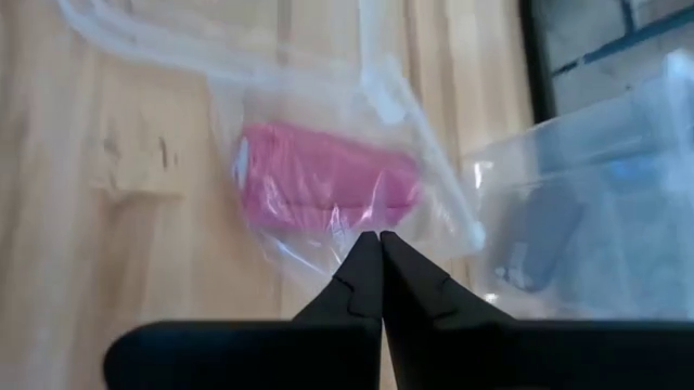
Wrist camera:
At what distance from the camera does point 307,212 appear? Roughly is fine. It's roughly 7 in from the lens.
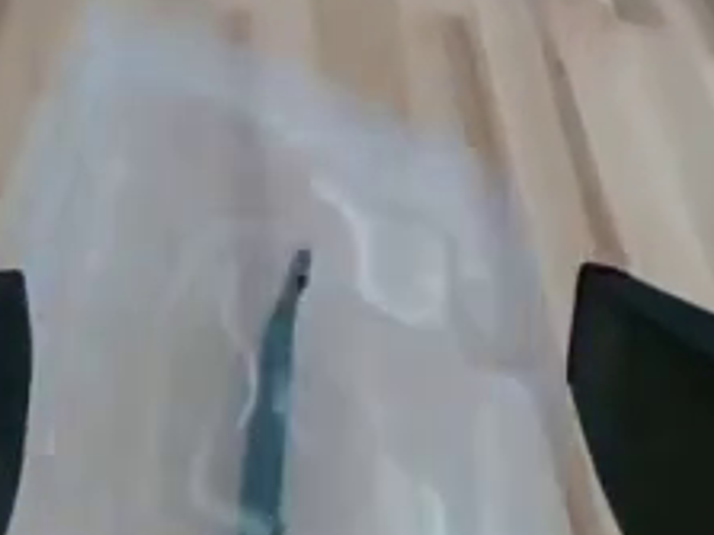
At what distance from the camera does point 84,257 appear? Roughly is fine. It's roughly 14 in from the lens.
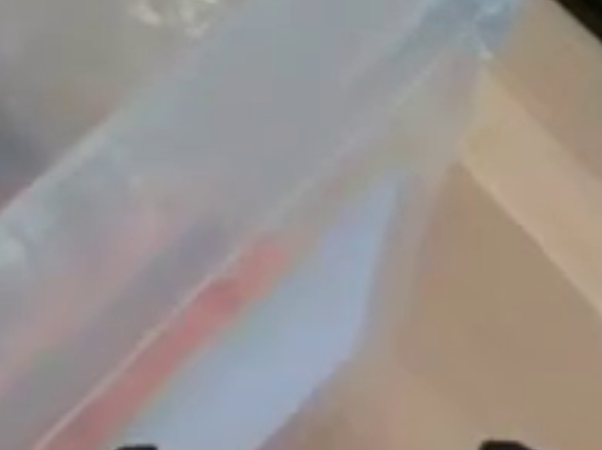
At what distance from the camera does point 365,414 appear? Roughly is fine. It's roughly 9 in from the lens.
